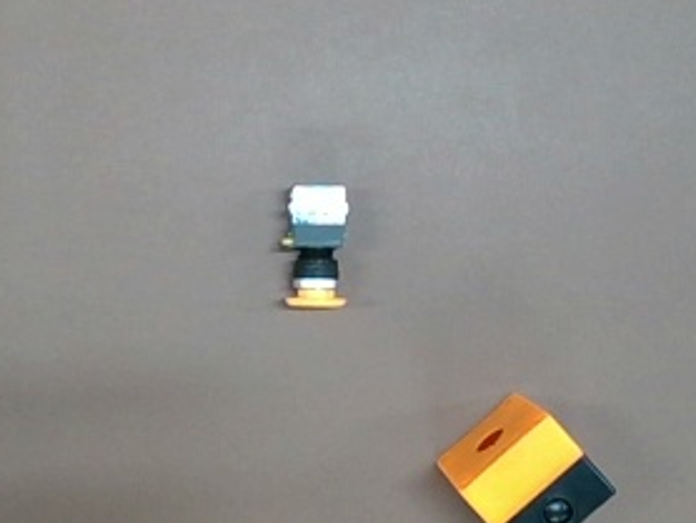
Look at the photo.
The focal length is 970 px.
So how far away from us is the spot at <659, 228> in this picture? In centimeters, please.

about 66.4 centimeters

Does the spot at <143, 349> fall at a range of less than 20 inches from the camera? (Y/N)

N

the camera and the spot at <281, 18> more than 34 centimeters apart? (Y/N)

Y

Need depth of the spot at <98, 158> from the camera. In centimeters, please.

about 61.8 centimeters

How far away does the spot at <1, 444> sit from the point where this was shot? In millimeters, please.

about 620 millimeters

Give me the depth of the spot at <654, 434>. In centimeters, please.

about 67.1 centimeters

